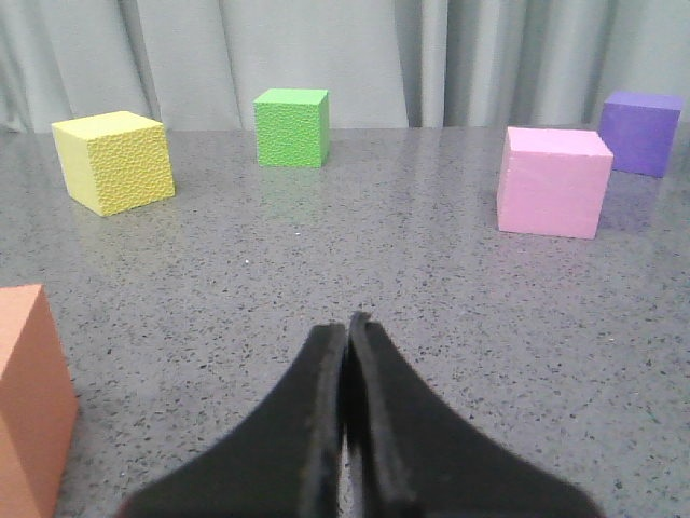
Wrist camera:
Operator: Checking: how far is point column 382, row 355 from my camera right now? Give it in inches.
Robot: approx. 4.0 in
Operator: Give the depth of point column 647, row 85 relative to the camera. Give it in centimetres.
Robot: approx. 64.2 cm
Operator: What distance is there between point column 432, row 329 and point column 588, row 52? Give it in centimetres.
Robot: approx. 49.5 cm
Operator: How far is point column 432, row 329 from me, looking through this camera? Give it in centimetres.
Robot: approx. 26.9 cm
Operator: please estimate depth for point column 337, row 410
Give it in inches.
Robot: approx. 3.6 in
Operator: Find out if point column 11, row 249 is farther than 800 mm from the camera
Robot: no
